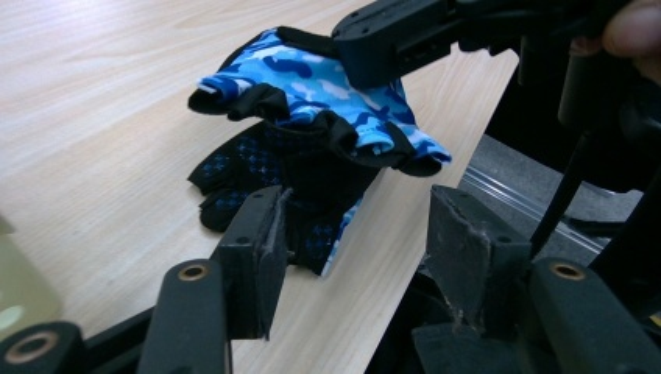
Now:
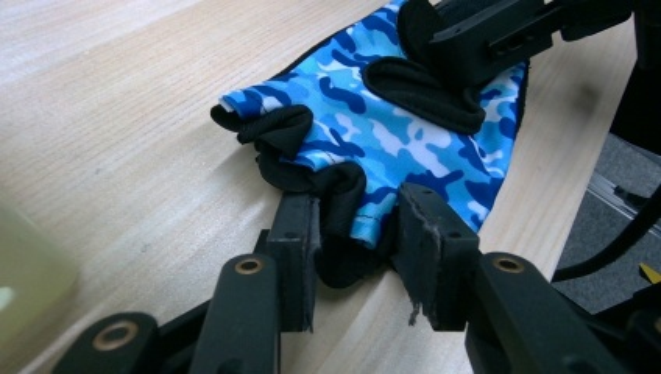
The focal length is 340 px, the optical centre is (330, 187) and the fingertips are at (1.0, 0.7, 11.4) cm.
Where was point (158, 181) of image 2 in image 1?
[120, 235]
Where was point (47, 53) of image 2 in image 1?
[38, 151]
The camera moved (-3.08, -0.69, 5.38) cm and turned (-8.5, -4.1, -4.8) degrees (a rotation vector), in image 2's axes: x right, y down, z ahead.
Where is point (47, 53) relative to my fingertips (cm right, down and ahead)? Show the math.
In image 1: (38, 151)
Lens distortion: small, but there's too little parallax to triangulate reliably
Depth ≈ 12.6 cm
Right of the camera = (x − centre x) × depth ÷ focal length = (47 − 330) × 12.6 ÷ 340 = -10.5 cm
Down from the camera = (y − centre y) × depth ÷ focal length = (53 − 187) × 12.6 ÷ 340 = -5.0 cm
Offset = (right, down, depth) − fingertips = (-10.5, -5.0, 12.6) − (1.0, 0.7, 11.4) = (-11.5, -5.7, 1.2) cm
Would closing now pinch that exact spot? no
